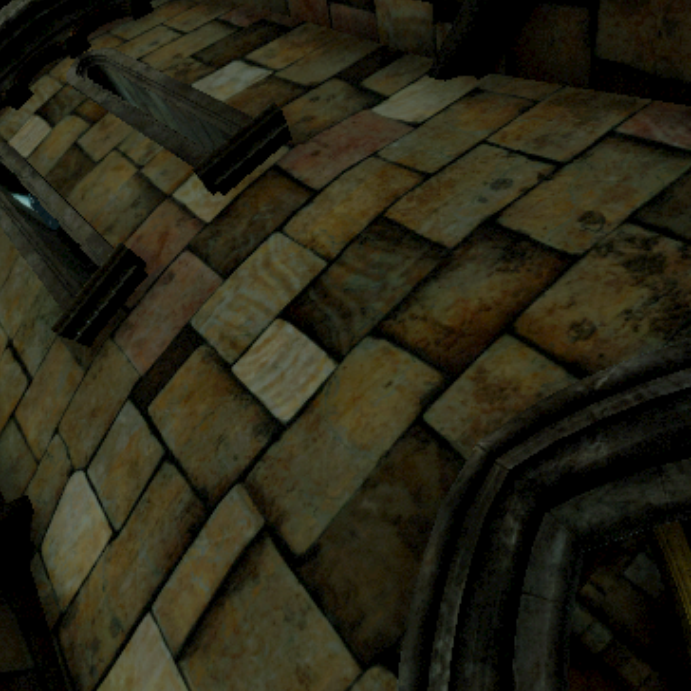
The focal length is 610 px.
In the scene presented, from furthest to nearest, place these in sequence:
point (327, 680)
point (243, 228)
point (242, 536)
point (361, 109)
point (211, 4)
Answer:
point (211, 4) → point (361, 109) → point (243, 228) → point (242, 536) → point (327, 680)

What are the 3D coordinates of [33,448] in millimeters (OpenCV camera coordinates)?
(-1560, 543, 3168)

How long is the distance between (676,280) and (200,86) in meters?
3.29

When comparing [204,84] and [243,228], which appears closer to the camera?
[243,228]

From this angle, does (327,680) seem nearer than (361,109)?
Yes

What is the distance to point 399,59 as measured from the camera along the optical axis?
359 centimetres

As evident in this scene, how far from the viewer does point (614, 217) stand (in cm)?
201

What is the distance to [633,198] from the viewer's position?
2.06 m

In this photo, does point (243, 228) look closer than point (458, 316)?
No

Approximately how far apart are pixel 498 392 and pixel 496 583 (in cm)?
57

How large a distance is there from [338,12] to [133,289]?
2176 millimetres

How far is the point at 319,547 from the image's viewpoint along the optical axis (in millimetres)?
1748

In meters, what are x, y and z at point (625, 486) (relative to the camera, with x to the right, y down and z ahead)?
(0.76, 0.38, 1.54)

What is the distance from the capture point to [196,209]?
3.23 metres

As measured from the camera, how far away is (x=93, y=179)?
3.93 m

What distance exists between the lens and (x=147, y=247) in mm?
3266

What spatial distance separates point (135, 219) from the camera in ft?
11.4

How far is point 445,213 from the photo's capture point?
2.36m

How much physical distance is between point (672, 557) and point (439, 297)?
622 centimetres

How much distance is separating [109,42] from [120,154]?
174 centimetres

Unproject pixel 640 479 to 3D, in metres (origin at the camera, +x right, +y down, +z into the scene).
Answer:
(0.79, 0.36, 1.53)

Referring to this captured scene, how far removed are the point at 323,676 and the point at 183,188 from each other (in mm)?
2626

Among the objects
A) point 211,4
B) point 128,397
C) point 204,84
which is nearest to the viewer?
point 128,397
